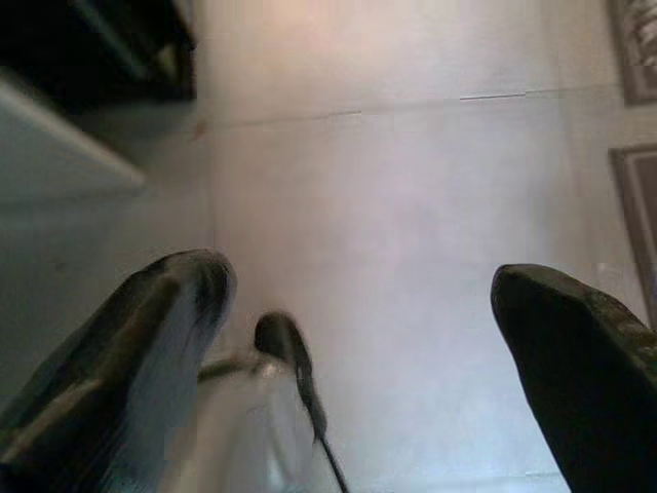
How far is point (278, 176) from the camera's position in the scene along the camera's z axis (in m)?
0.671

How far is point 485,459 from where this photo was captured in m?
0.609

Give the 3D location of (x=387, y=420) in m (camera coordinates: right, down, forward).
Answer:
(0.088, 0.264, 0.619)

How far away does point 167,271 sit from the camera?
0.076 m

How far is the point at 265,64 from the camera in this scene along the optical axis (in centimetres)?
70.7

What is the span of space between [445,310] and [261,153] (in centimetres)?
38.0

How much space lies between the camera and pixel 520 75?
2.290ft

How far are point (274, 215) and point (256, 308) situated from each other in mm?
147

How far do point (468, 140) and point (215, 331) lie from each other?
2.150 ft

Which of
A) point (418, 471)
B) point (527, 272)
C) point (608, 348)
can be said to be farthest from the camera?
point (418, 471)

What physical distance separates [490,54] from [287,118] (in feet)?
1.172

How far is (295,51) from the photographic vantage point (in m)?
0.709

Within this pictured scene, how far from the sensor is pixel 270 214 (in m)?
0.660

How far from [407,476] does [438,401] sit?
11.6 centimetres

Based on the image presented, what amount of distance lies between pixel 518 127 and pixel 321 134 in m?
0.319

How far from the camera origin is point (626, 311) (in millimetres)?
69

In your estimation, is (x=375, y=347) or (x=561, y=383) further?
(x=375, y=347)

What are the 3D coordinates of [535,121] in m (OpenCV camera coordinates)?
(0.336, -0.195, 0.678)

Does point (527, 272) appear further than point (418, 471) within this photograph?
No

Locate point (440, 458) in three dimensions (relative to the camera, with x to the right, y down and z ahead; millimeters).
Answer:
(165, 317, 612)

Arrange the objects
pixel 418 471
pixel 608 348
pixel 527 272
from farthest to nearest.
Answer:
pixel 418 471
pixel 527 272
pixel 608 348

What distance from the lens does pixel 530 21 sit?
2.348 ft

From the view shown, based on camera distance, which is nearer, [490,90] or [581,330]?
[581,330]
